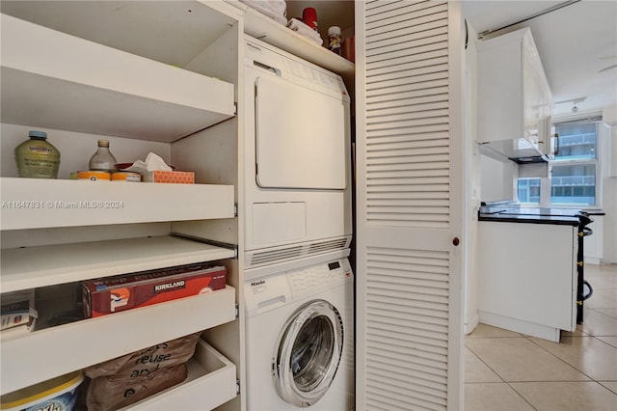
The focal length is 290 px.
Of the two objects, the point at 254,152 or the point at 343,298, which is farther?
the point at 343,298

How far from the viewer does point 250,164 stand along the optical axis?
1096 mm

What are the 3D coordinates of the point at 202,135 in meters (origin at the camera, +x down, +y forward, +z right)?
(-0.29, 1.18, -0.43)

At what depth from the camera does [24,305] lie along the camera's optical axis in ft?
2.52

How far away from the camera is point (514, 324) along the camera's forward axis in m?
2.43

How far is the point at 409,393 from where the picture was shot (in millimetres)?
1322

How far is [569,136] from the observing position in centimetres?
490

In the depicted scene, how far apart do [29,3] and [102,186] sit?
24.6 inches

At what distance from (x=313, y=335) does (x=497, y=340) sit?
175 centimetres

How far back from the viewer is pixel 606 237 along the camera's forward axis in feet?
14.4

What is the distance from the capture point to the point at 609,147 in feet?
14.3

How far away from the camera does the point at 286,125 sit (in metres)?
1.23

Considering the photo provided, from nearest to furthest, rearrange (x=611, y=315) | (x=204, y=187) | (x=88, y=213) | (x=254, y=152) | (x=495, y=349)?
(x=88, y=213), (x=204, y=187), (x=254, y=152), (x=495, y=349), (x=611, y=315)

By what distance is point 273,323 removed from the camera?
3.76ft

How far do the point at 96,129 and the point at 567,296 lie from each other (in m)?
3.12

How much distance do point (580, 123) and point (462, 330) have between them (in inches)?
218

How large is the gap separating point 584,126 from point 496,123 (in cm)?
376

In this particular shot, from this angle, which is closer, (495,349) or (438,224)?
(438,224)

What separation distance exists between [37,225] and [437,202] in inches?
52.6

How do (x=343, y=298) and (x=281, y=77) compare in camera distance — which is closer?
(x=281, y=77)

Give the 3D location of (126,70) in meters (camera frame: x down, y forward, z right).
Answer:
(-0.37, 0.78, -0.49)

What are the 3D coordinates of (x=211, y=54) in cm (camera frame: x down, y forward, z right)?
(-59, 113, -38)

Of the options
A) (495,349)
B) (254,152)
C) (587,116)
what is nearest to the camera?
(254,152)
